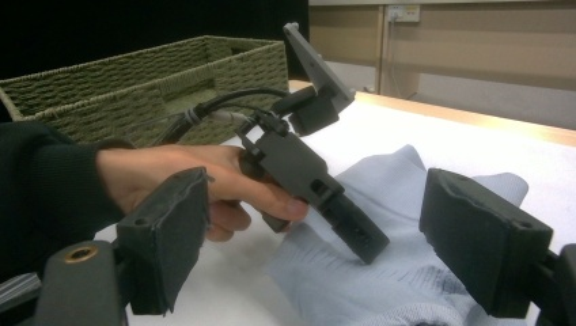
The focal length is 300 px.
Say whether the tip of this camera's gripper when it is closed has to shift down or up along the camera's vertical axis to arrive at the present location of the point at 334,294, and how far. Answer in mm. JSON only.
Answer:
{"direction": "down", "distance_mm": 75}

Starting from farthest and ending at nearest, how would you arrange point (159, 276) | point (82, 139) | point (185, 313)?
point (82, 139) > point (185, 313) > point (159, 276)

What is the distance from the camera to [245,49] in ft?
1.900

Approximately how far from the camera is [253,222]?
31.4 cm

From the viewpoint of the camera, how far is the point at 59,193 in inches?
7.57

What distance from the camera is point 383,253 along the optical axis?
206 mm

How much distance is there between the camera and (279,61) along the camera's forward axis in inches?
20.15

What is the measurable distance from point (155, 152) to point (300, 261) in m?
0.126

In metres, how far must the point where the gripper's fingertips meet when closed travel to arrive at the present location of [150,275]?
0.064

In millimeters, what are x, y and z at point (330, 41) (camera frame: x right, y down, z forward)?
(291, -816, 1983)

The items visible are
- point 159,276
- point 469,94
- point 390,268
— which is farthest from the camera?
point 469,94

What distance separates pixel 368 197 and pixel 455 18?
163.0cm

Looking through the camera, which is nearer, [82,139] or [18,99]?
[82,139]

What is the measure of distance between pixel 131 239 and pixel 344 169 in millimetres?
333

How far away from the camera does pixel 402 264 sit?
0.194 metres

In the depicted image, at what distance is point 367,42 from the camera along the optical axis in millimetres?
1822

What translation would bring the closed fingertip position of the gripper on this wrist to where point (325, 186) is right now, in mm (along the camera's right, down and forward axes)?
(15, 8, 71)

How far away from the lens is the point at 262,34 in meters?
0.912

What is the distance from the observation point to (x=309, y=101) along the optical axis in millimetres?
210

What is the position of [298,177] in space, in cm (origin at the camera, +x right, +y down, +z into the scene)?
(0.7, 0.9, 18.5)

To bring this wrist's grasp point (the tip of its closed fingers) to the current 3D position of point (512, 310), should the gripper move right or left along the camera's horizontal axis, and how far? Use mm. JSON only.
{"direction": "right", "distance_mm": 45}

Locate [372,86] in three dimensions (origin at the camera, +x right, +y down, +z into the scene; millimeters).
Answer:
(563, -504, 1946)

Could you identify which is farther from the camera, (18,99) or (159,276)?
(18,99)

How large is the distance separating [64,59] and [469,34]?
65.61 inches

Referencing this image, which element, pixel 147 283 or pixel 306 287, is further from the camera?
pixel 306 287

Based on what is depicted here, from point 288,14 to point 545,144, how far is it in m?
0.852

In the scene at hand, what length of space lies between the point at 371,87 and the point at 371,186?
185.3 centimetres
